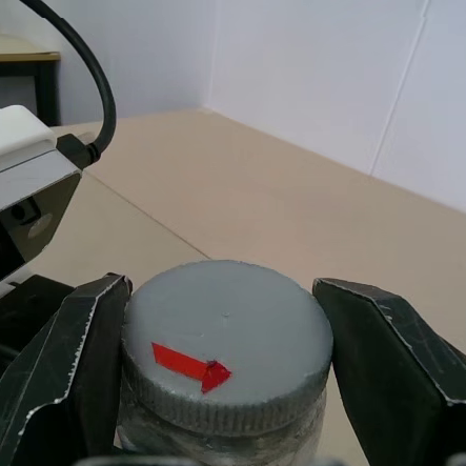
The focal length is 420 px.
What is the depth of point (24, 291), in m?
0.164
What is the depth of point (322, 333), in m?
0.088
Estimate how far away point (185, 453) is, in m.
0.080
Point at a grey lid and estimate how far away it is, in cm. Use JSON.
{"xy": [236, 315], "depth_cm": 9.2}
